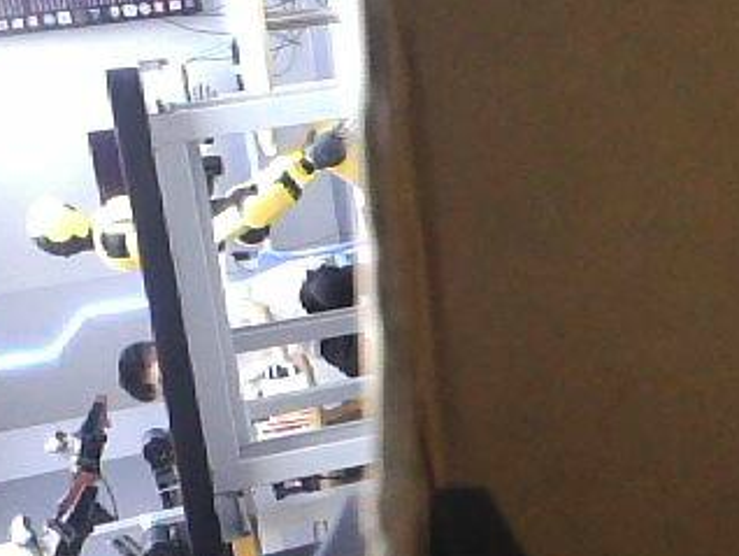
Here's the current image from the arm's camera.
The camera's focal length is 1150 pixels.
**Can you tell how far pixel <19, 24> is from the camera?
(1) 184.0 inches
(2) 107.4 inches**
1

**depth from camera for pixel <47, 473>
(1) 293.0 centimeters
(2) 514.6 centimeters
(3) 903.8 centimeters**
2

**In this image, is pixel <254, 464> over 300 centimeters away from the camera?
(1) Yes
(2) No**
2

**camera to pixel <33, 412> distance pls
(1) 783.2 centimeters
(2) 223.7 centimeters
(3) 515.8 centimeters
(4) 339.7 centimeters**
3

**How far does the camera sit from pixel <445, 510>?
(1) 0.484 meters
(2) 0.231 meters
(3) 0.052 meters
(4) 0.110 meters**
4

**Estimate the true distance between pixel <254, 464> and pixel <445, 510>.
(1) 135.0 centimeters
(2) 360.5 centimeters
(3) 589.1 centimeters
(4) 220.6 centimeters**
1

